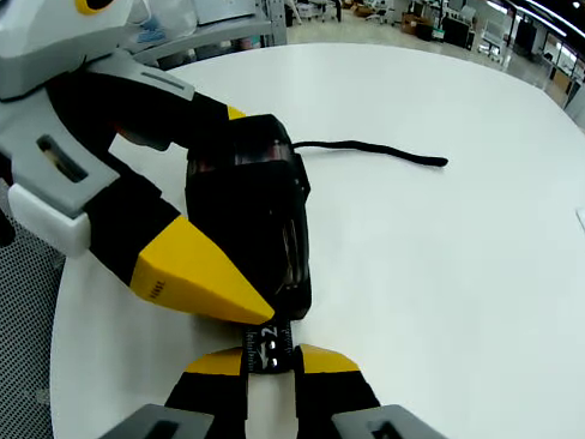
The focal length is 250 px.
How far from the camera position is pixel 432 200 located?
174 mm

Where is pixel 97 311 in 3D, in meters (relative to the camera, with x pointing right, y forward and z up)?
(-0.137, 0.131, -0.065)

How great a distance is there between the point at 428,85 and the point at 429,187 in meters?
0.222

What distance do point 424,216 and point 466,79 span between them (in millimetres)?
385

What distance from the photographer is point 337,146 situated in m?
0.201

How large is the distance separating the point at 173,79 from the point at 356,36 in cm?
348.3

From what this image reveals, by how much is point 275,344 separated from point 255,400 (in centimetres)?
3.7

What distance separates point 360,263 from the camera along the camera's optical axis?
5.88 inches

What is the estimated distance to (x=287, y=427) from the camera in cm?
9.7

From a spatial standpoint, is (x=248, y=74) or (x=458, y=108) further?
(x=248, y=74)

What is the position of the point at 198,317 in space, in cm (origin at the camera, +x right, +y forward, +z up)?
(-5.4, 13.3, -5.7)

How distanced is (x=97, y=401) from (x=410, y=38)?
4.338 meters

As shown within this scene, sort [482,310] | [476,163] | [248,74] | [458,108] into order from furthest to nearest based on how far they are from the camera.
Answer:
[248,74], [458,108], [476,163], [482,310]

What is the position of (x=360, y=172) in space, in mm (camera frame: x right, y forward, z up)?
(53, 192, 37)

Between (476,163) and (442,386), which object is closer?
(442,386)

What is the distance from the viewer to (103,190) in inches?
2.40

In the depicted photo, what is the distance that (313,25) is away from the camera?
9.613ft

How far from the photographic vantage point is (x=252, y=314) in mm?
82

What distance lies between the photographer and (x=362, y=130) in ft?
0.733

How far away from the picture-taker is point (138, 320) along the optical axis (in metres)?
0.130

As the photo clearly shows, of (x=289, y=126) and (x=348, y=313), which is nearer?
(x=348, y=313)

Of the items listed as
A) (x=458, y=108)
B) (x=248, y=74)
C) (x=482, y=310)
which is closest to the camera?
(x=482, y=310)

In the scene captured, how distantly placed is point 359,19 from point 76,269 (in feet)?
16.375
